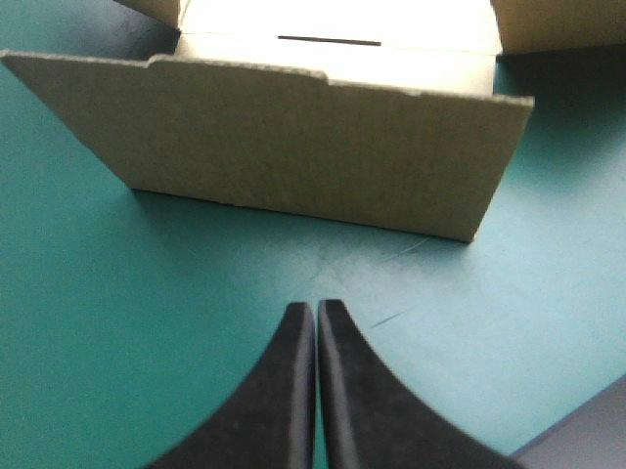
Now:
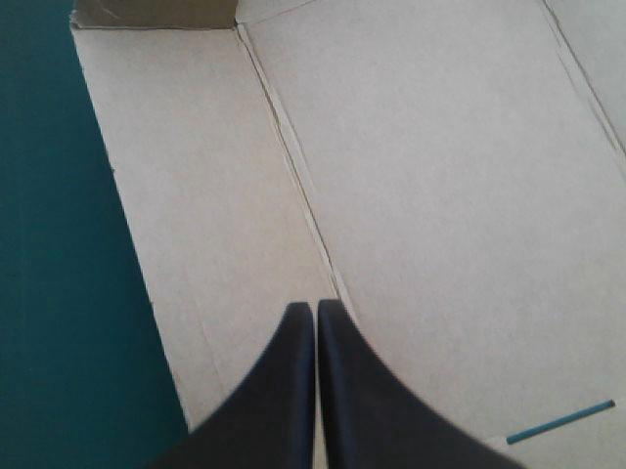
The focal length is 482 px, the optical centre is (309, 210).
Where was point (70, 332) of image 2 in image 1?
out of view
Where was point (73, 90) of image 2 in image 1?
out of view
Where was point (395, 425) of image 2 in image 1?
on the gripper
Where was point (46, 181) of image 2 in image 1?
out of view
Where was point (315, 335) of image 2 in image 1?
on the gripper
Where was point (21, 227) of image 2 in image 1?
out of view
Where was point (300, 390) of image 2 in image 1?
on the gripper
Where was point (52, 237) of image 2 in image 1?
out of view
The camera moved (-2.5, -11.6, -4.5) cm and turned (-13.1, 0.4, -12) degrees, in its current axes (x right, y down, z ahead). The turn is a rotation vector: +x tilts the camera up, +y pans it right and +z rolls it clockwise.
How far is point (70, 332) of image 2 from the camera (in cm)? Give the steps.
Same point in image 1: out of view, so can't triangulate
Depth ≈ 28.4 cm
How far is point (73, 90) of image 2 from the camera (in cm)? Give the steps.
Same point in image 1: out of view, so can't triangulate
Depth ≈ 30.2 cm
